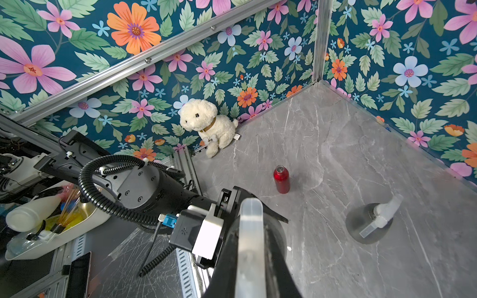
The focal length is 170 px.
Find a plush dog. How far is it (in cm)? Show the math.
Pixel: (207, 123)
Edge pixels: (189, 100), (228, 145)
Size in the image = √((228 − 189)² + (145 − 100)²) = 60 px
Real size ≈ 22.8 cm
Depth = focal length × real size / size in the image = 170 × 22.8 / 60 = 64.6 cm
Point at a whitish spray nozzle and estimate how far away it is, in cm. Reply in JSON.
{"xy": [250, 232], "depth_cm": 7.6}
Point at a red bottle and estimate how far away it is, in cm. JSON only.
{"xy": [281, 179], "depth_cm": 49.6}
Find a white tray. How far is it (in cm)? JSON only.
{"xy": [51, 232], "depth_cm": 58.6}
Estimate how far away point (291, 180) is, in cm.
58.4
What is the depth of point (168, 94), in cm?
60.1
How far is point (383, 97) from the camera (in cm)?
59.4
